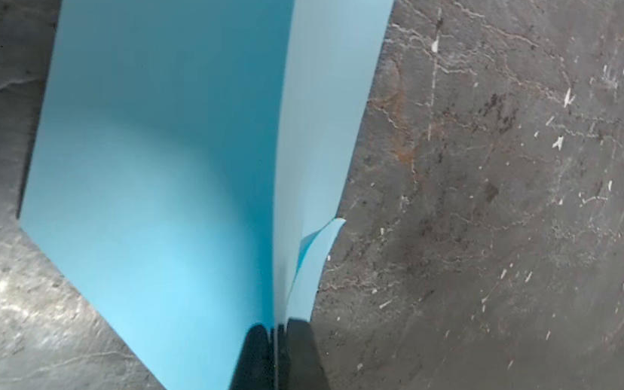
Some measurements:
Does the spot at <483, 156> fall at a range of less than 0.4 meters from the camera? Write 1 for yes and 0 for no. 1
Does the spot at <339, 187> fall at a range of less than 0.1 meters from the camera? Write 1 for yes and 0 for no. 0
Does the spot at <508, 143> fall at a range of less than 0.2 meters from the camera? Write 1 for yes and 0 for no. 0
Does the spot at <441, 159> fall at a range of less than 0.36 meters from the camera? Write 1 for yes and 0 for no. 1
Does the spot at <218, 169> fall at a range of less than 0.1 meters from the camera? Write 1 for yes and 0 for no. 0
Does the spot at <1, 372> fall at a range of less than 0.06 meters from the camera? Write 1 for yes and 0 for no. 0
